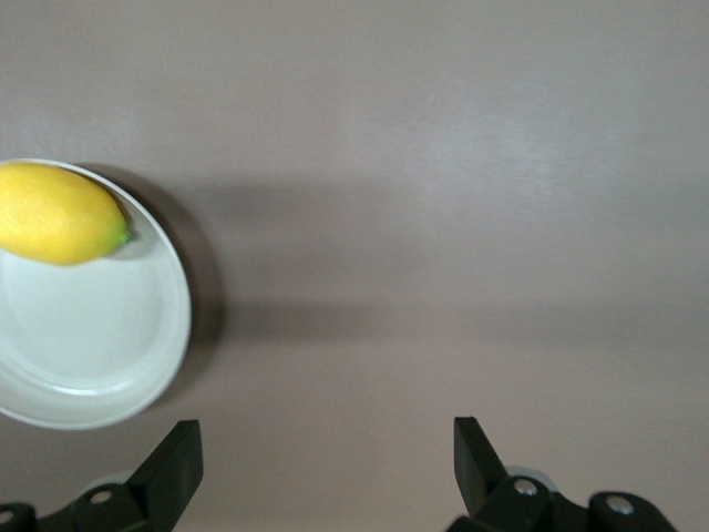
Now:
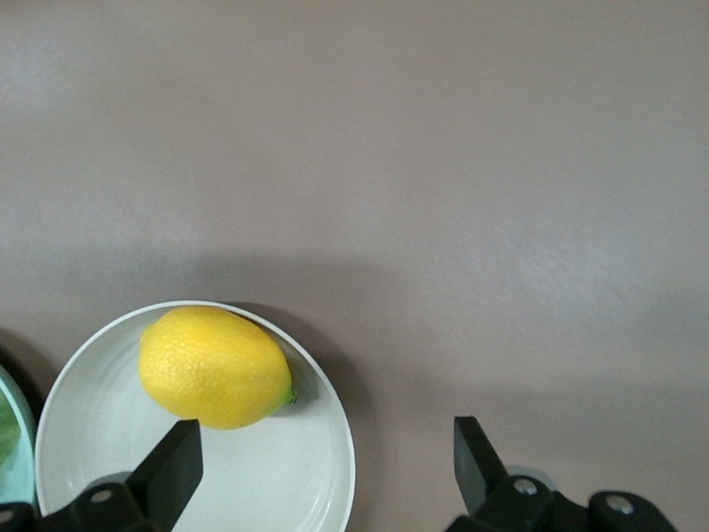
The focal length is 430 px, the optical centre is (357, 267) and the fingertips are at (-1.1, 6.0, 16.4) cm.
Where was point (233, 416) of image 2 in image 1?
[60, 251]
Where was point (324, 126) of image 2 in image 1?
out of view
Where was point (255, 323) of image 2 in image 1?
[86, 177]
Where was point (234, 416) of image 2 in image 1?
[61, 251]
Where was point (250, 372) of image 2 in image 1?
[69, 211]
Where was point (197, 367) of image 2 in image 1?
[16, 207]
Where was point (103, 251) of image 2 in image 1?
out of view
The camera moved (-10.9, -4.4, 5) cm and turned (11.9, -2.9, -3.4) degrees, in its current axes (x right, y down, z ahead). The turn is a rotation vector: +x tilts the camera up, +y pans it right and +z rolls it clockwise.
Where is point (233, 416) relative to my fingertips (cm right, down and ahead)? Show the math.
In image 1: (60, 251)
Lens distortion: small
With the camera's turn undone = (60, 251) rotated by (-11.9, 2.9, 3.4) degrees = (87, 323)
Shift in x = 87 - 233 = -146 px
Pixels from centre = 87 - 357 = -270 px
Depth = (focal length * move right - pixels from centre * move ahead) / shift = (430 * (-10.9) - (-270) * 5) / (-146) = (-4687 - (-1350)) / (-146) = -3337 / (-146) = 22.9 cm
Right of the camera = (x - centre x) * depth / focal length = (233 - 357) * 22.9 / 430 = -6.6 cm
Down from the camera = (y - centre y) * depth / focal length = (416 - 267) * 22.9 / 430 = 7.9 cm
Offset = (right, down, depth) - fingertips = (-6.6, 7.9, 22.9) - (-1.1, 6.0, 16.4) = (-5.5, 1.9, 6.5) cm
Would the fingertips close on that exact spot? no
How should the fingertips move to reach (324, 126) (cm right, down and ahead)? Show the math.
In image 1: out of view, so can't triangulate
Depth: about 28.0 cm
Right of the camera = (x - centre x) * depth / focal length = (324 - 357) * 28.0 / 430 = -2.1 cm
Down from the camera = (y - centre y) * depth / focal length = (126 - 267) * 28.0 / 430 = -9.2 cm
Offset = (right, down, depth) - fingertips = (-2.1, -9.2, 28.0) - (-1.1, 6.0, 16.4) = (-1.0, -15.2, 11.6) cm
Would the fingertips close on that exact spot? no
